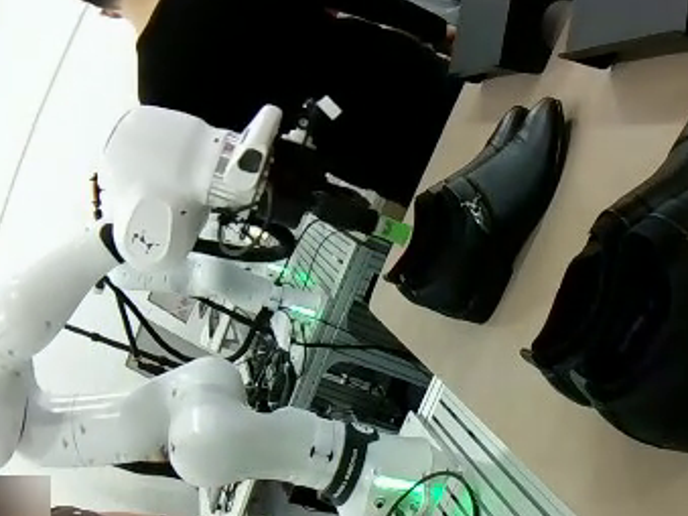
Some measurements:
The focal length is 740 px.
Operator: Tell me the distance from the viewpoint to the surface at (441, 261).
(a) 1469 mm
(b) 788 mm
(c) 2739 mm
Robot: (b) 788 mm
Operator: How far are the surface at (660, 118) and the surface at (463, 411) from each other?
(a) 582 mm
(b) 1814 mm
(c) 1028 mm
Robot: (a) 582 mm
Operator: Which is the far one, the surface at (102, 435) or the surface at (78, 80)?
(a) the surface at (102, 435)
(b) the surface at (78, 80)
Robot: (b) the surface at (78, 80)
